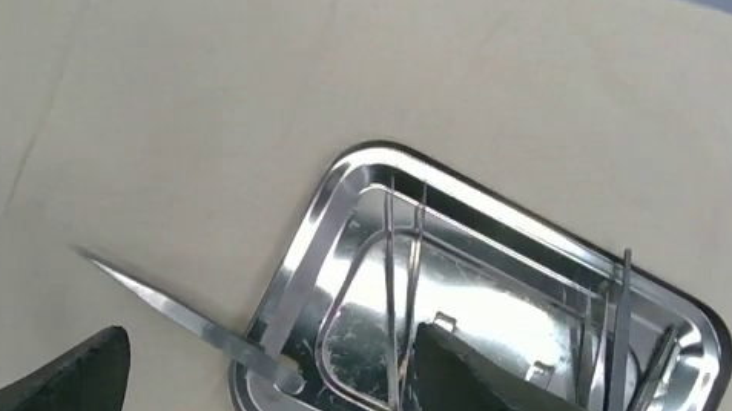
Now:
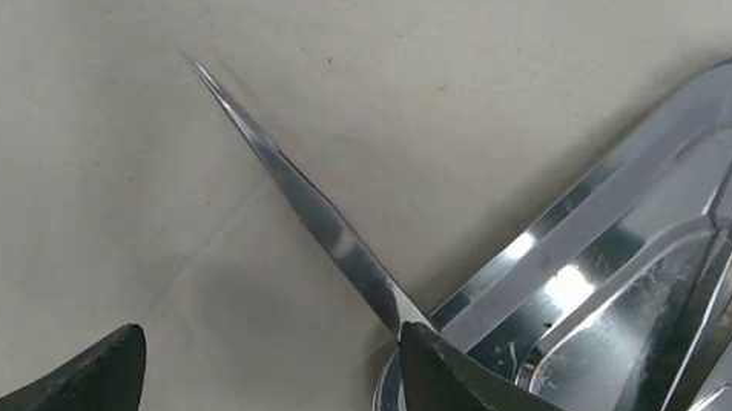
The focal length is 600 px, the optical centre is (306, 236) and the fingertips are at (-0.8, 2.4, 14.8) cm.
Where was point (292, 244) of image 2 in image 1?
[157, 326]
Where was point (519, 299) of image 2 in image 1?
[295, 313]
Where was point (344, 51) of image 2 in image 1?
[152, 216]
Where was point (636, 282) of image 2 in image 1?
[356, 280]
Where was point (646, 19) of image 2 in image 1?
[297, 147]
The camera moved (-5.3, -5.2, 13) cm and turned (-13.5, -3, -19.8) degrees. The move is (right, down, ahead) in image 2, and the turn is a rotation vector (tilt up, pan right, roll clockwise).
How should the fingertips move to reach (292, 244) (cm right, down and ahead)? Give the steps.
Same point in image 1: (157, 326)
Lens distortion: small
Without the rotation = (157, 326) rotated by (13.5, 3, 19.8) degrees = (192, 136)
Shift in y = 136 - 244 = -108 px
Pixels from centre = 136 - 236 = -100 px
Depth = (focal length · move down - pixels from centre · move ahead) / shift = (600 · (-5.2) - (-100) · 13) / (-108) = (-3120 - (-1300)) / (-108) = -1820 / (-108) = 16.9 cm
Right of the camera = (x - centre x) · depth / focal length = (292 - 306) · 16.9 / 600 = -0.4 cm
Down from the camera = (y - centre y) · depth / focal length = (244 - 236) · 16.9 / 600 = 0.2 cm
Offset = (right, down, depth) - fingertips = (-0.4, 0.2, 16.9) - (-0.8, 2.4, 14.8) = (0.4, -2.2, 2.1) cm
Would the fingertips close on that exact spot? no
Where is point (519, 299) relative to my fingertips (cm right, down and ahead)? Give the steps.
Same point in image 1: (295, 313)
Lens distortion: small
Without the rotation = (295, 313) rotated by (13.5, 3, 19.8) degrees = (325, 171)
Shift in x = 325 - 519 = -194 px
Pixels from centre = 325 - 306 = 19 px
Depth = (focal length · move right - pixels from centre · move ahead) / shift = (600 · (-5.3) - 19 · 13) / (-194) = (-3180 - 247) / (-194) = -3427 / (-194) = 17.7 cm
Right of the camera = (x - centre x) · depth / focal length = (519 - 306) · 17.7 / 600 = 6.3 cm
Down from the camera = (y - centre y) · depth / focal length = (299 - 236) · 17.7 / 600 = 1.9 cm
Offset = (right, down, depth) - fingertips = (6.3, 1.9, 17.7) - (-0.8, 2.4, 14.8) = (7.1, -0.5, 2.9) cm
Would the fingertips close on that exact spot? no
